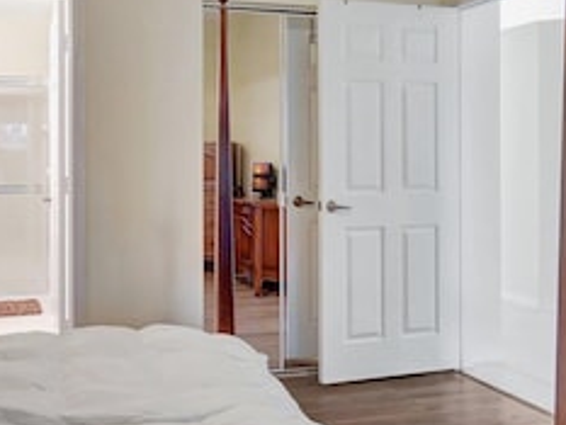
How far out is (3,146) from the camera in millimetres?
6143

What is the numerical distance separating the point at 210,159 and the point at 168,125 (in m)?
1.32

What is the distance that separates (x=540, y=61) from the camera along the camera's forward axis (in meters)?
5.06

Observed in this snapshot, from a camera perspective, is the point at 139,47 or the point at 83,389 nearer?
the point at 83,389

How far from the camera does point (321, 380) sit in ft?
13.1

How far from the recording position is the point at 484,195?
4432mm

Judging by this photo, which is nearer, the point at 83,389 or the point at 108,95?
the point at 83,389

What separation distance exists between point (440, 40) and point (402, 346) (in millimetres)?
1662

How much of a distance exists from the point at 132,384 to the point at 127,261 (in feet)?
7.27

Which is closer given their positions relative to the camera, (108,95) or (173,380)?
(173,380)

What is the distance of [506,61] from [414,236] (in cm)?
183

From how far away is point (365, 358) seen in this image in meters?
4.07

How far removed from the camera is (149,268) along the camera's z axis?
3.80 metres

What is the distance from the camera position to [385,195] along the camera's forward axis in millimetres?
4088

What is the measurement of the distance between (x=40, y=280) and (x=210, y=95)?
232 cm

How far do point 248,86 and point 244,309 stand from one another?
1591 millimetres

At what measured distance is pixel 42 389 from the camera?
1.55 m

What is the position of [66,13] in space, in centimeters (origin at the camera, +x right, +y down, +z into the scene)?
(-109, -100, 362)

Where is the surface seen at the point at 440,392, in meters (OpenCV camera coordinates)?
(0.76, 0.89, 3.98)

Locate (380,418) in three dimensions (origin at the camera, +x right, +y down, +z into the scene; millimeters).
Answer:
(414, 925, 3545)

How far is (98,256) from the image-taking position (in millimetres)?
3684
